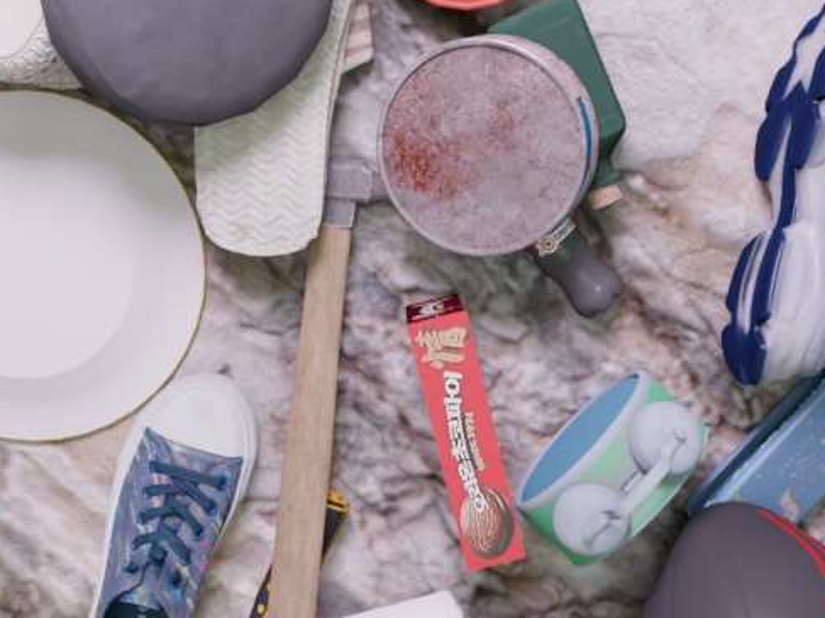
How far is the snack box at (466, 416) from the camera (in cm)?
98.0
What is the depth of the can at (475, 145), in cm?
94.8
